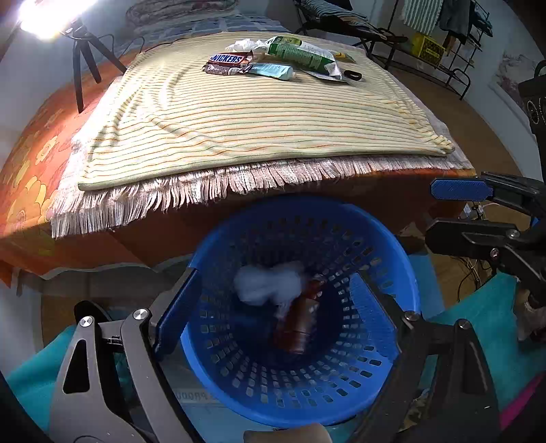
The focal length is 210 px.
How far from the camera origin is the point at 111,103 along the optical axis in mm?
217

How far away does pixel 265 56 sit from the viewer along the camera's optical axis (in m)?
0.265

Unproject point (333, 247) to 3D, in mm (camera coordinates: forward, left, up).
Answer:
(302, -90, -47)

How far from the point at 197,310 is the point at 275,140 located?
0.185 metres

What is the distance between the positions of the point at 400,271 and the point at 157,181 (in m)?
0.271

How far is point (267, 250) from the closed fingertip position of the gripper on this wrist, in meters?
0.192

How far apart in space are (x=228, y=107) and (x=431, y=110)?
161.8 centimetres

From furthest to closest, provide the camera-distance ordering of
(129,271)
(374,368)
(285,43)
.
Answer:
(129,271), (285,43), (374,368)

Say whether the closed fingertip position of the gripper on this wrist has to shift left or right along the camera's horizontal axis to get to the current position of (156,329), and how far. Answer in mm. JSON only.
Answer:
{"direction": "left", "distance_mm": 44}

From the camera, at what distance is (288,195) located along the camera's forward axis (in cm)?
21.8

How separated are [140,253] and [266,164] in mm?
208

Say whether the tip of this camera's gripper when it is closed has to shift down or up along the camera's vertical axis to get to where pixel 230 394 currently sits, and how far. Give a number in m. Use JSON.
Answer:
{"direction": "down", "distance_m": 0.125}

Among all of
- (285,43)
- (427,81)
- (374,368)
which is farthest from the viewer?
(427,81)

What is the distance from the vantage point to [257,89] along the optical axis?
0.785 ft

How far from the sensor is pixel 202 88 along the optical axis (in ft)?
0.771

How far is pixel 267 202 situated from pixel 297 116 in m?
0.105

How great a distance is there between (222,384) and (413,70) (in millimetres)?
2772

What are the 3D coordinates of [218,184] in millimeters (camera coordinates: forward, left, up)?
(165, 44, 25)

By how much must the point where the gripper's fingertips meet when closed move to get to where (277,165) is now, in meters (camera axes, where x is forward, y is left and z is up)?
(0.053, -0.004, 0.079)

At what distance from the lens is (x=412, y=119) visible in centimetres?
26.7

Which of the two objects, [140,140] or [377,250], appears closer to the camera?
[140,140]

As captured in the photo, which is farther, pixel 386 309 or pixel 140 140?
pixel 140 140

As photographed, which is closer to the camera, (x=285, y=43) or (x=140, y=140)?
(x=140, y=140)

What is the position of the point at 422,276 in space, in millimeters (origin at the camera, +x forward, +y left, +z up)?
(441, -399, -163)

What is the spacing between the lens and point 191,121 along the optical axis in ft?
0.659

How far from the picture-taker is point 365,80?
32.0 cm

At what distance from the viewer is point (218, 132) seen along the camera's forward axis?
0.638 ft
